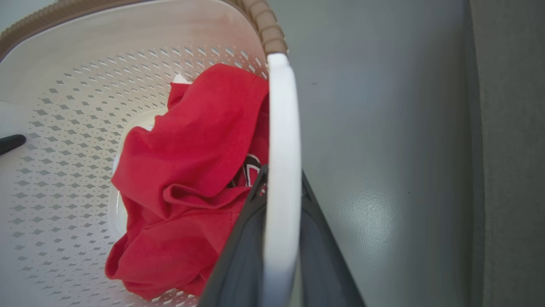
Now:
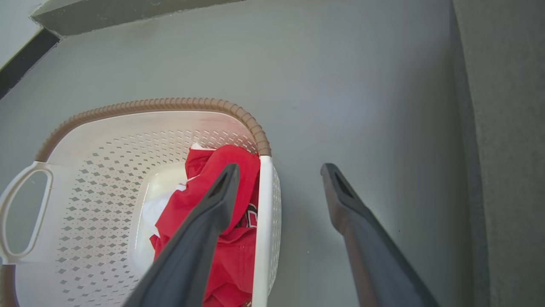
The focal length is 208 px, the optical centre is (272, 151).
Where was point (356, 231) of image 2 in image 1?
on the gripper
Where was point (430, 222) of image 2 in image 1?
[504, 167]
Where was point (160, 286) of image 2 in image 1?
on the gripper
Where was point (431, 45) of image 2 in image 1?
out of view
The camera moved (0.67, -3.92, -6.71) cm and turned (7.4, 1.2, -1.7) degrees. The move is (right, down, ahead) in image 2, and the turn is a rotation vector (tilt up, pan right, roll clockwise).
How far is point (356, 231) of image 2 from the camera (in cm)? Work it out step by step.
Match in image 1: it moves with the camera, so can't triangulate
Depth ≈ 7.5 cm
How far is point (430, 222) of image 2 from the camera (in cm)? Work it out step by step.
Match in image 1: (504, 167)
Lens distortion: too large to triangulate
Depth ≈ 22.2 cm
